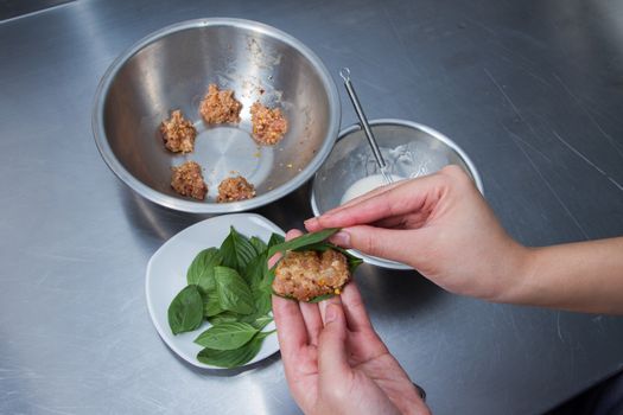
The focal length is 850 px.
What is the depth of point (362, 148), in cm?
92.5
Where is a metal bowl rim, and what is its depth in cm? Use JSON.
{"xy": [213, 205], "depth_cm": 80.4}
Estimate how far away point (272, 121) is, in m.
0.961
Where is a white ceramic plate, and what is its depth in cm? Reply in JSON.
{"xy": [176, 276], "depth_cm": 82.6}
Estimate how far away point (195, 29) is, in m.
0.927
